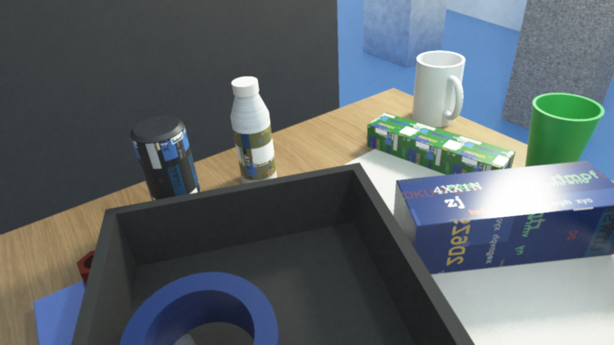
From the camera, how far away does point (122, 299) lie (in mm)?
380

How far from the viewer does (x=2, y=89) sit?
59.9 cm

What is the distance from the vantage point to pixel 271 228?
0.461 meters

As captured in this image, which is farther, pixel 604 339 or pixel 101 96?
pixel 101 96

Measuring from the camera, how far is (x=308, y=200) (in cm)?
45.1

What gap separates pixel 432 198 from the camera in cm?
40.9

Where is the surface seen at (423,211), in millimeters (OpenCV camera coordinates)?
(109, 36, 394)

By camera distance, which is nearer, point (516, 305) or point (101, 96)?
point (516, 305)

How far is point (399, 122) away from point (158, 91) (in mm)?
410

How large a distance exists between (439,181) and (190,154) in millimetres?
259

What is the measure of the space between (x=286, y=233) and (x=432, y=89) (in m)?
0.322

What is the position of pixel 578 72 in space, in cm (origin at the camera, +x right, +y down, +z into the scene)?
(118.3, -43.8, 185.2)

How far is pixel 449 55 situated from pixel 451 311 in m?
0.469

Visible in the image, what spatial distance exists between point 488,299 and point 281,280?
0.194m

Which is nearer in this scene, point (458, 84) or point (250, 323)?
point (250, 323)

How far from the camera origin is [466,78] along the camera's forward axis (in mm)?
2725

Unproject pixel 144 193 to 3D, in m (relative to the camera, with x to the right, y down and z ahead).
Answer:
(-0.215, 0.028, 0.562)

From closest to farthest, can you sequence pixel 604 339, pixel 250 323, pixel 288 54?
pixel 250 323, pixel 604 339, pixel 288 54

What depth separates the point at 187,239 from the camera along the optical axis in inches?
17.42

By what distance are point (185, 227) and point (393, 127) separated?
31.3cm

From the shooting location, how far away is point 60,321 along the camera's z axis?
1.212 feet

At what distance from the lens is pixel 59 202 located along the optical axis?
2.345ft

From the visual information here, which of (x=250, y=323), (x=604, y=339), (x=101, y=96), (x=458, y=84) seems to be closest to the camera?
(x=250, y=323)
